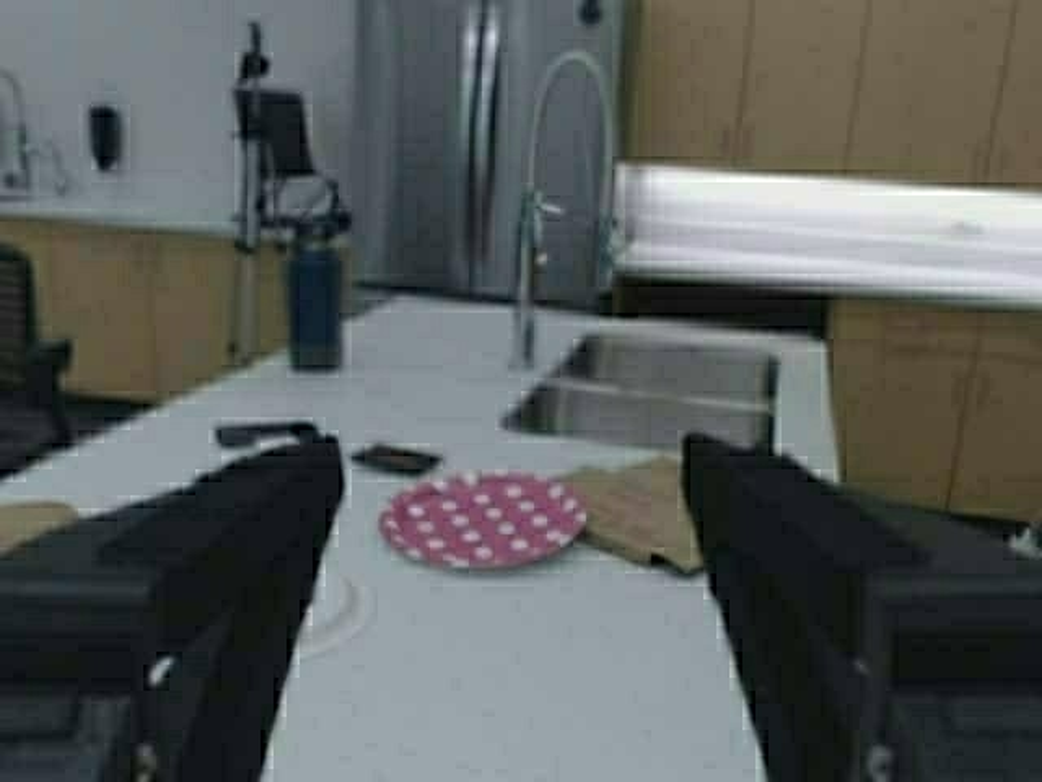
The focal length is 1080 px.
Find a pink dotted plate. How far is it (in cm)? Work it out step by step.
Location: (481, 522)
Endpoints: (379, 524), (585, 518)
Apparent span = √((585 - 379)² + (524 - 518)²) = 206 px
Actual span ≈ 20.6 cm
Depth = focal length · actual span / apparent span = 1080 · 20.6 / 206 = 108.0 cm
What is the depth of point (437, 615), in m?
0.924
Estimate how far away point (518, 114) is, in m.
3.279
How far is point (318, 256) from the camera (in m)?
1.640
